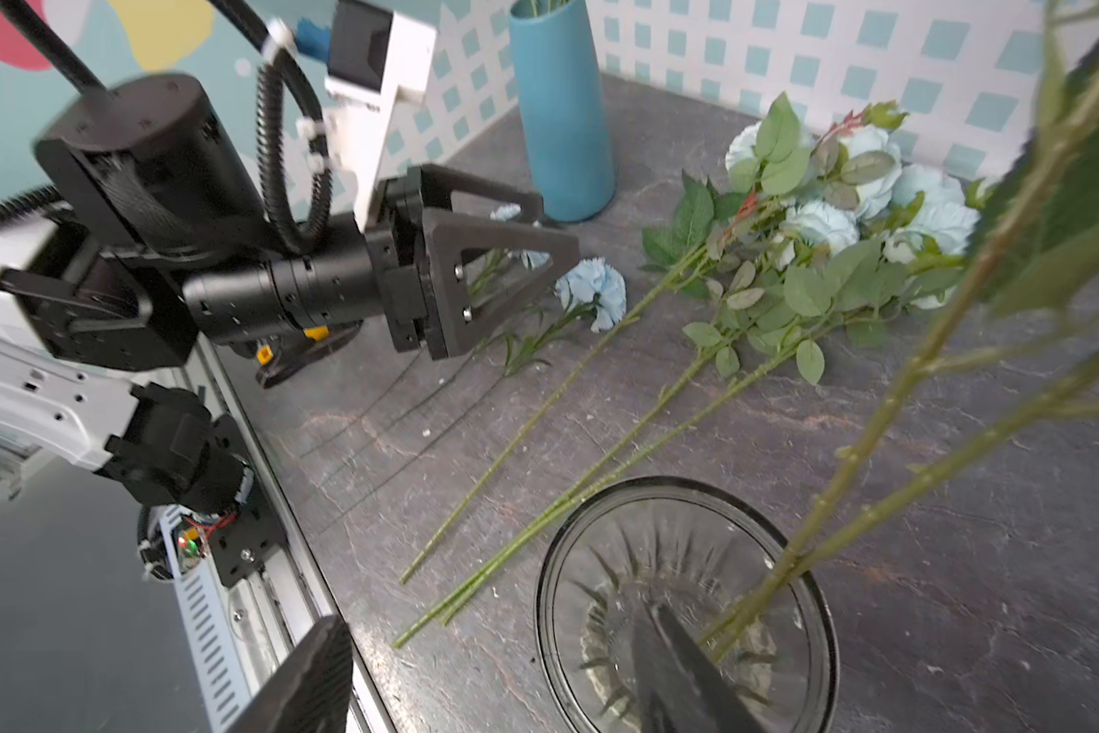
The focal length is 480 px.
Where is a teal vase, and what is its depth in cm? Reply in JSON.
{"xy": [554, 38], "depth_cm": 44.3}
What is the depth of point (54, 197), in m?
0.257
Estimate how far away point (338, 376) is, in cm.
57.7
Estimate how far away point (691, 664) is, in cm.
7.7
